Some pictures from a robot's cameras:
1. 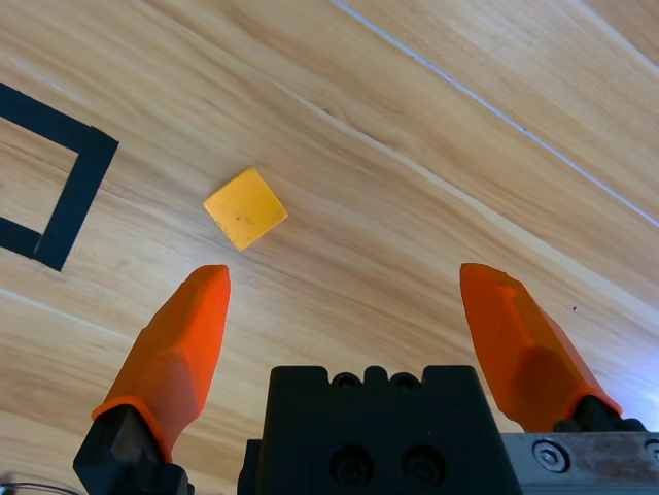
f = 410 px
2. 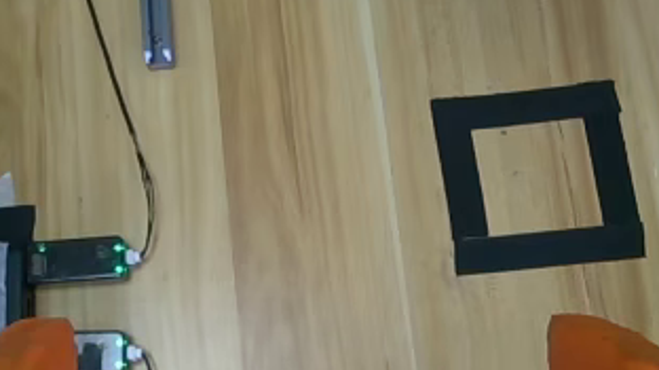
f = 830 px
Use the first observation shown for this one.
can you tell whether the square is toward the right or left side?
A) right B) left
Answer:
B) left
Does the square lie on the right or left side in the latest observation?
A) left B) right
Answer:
B) right
